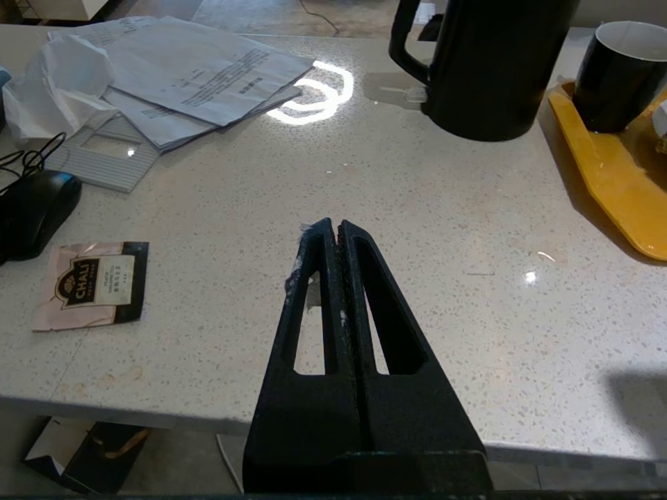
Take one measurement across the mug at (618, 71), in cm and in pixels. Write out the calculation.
True span ~ 9.2 cm
Edges: (587, 49), (655, 97)
Span in pixels = sqrt((655 - 587)**2 + (97 - 49)**2) = 83 px
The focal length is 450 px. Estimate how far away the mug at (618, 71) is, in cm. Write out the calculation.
Distance from the camera = focal length * true span / span in pixels = 450 * 9.2 / 83 = 49.9 cm
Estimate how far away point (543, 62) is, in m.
0.472
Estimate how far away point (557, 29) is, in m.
0.446
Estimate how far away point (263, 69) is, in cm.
63.5
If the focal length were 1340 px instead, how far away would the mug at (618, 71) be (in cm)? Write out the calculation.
Distance from the camera = focal length * true span / span in pixels = 1340 * 9.2 / 83 = 148.5 cm
